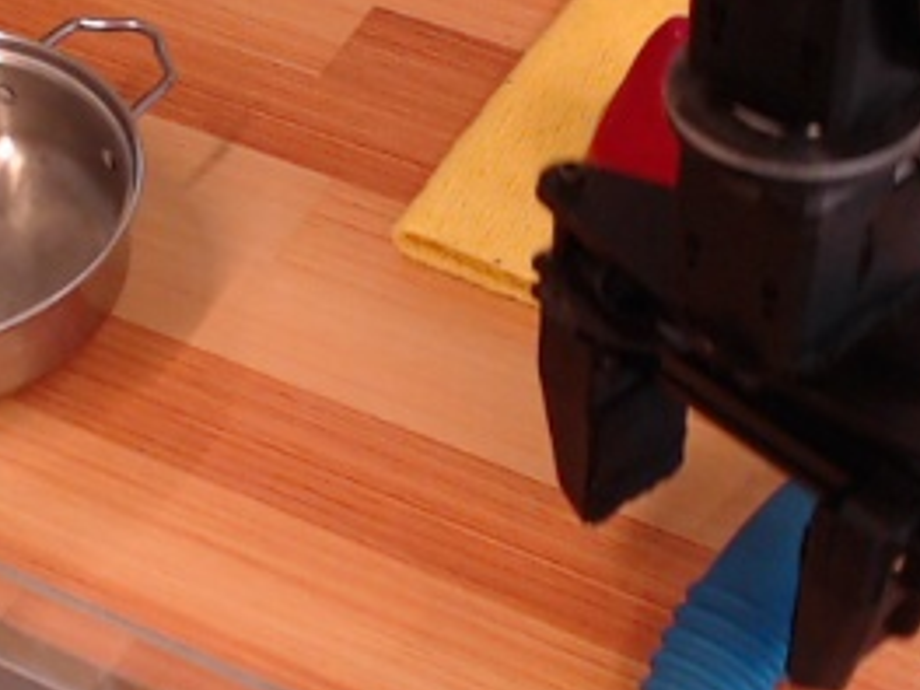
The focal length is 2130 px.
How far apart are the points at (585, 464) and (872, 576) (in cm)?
7.0
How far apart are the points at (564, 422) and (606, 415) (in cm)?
0.9
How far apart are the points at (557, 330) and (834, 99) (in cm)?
9.0
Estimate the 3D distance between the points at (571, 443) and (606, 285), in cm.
3.4
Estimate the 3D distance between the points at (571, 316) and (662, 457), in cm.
4.8
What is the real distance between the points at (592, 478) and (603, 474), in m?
0.003
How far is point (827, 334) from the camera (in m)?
0.340
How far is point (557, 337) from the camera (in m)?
0.383
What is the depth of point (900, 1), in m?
0.305
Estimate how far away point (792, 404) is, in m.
0.361
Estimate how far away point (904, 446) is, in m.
0.330
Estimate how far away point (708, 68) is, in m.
0.321
